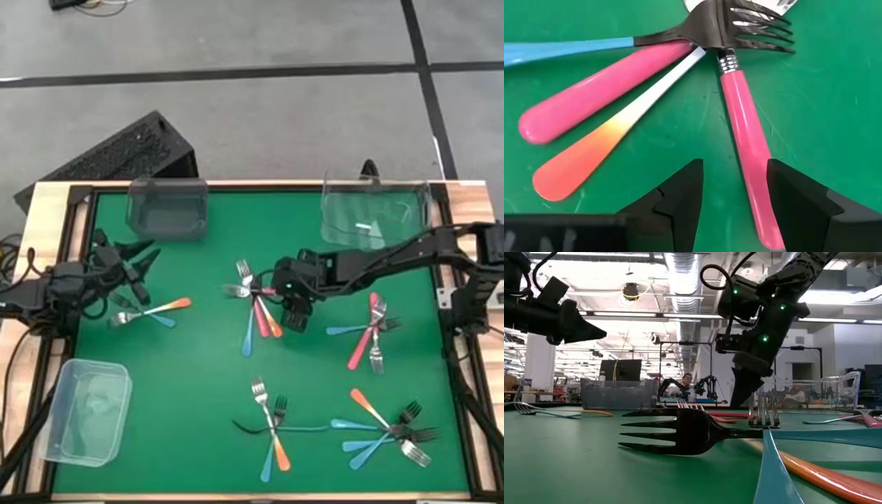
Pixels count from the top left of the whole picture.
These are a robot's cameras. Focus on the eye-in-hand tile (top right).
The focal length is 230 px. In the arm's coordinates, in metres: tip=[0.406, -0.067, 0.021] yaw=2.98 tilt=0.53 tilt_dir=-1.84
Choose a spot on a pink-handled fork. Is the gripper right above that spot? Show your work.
Pink-handled fork: pixel (748, 143)
Where the gripper would land: (730, 168)
Error right in the picture: about 0.008 m
Error up in the picture: about 0.013 m
Picture right, in the arm's axes = (cos(yaw), sin(yaw)) = (cos(2.98), sin(2.98)) = (-0.987, 0.161)
Picture up, in the arm's axes = (-sin(yaw), cos(yaw)) = (-0.161, -0.987)
Move = error right * picture right + error up * picture up = 0.008 * (-0.987, 0.161) + 0.013 * (-0.161, -0.987) = (-0.010, -0.012) m
New position = tip + move = (0.406, -0.067) + (-0.010, -0.012) = (0.396, -0.079) m
Distance to move = sqrt((-0.010)^2 + (-0.012)^2) = 0.016 m
Lined up (within 0.02 m)? 0.016 < 0.02, so yes
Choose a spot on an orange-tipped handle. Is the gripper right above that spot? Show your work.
Orange-tipped handle: pixel (582, 168)
Where the gripper would land: (730, 168)
Error right in the picture: about -0.080 m
Error up in the picture: about 0.000 m
Picture right, in the arm's axes = (cos(yaw), sin(yaw)) = (cos(2.98), sin(2.98)) = (-0.987, 0.161)
Picture up, in the arm's axes = (-sin(yaw), cos(yaw)) = (-0.161, -0.987)
Move = error right * picture right + error up * picture up = -0.080 * (-0.987, 0.161) + 0.000 * (-0.161, -0.987) = (0.079, -0.013) m
New position = tip + move = (0.406, -0.067) + (0.079, -0.013) = (0.485, -0.080) m
Distance to move = sqrt(0.079^2 + (-0.013)^2) = 0.080 m
Lined up (within 0.02 m)? 0.080 >= 0.02, so no
